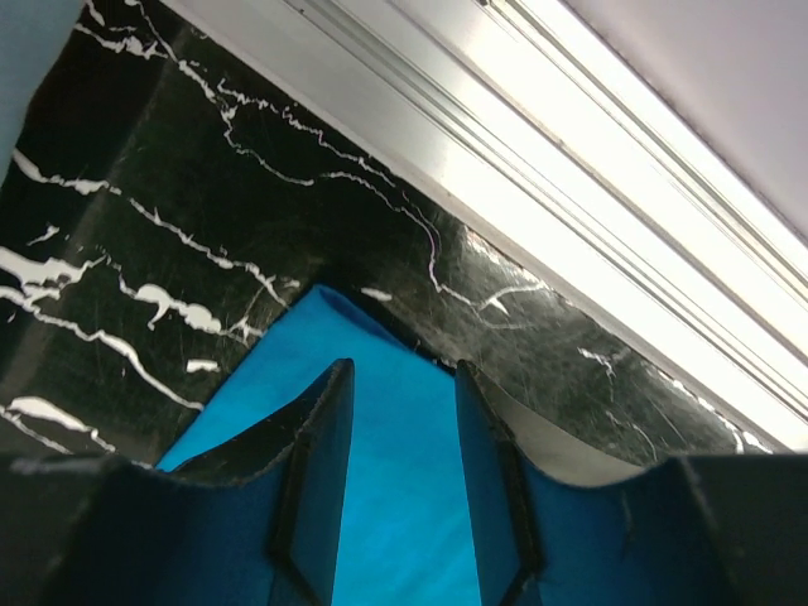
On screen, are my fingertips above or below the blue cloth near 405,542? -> above
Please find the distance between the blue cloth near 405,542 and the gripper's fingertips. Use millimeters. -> 110
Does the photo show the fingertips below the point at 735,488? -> no
